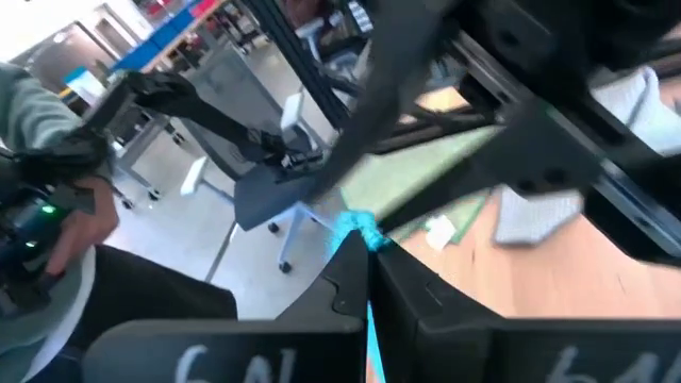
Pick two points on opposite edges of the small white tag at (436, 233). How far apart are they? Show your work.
Actual size ≈ 5.1 cm
Endpoints: (428, 242), (450, 220)
Size in pixels = √((450 - 428)² + (242 - 220)²) = 31 px
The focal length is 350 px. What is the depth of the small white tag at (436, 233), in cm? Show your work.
Distance = focal length · actual size / size in pixels = 350 · 5.1 / 31 = 57.6 cm
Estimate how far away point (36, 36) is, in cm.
412.8
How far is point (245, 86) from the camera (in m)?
1.87
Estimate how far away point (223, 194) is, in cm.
199.0
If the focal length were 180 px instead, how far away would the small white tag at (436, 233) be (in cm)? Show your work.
Distance = focal length · actual size / size in pixels = 180 · 5.1 / 31 = 29.6 cm
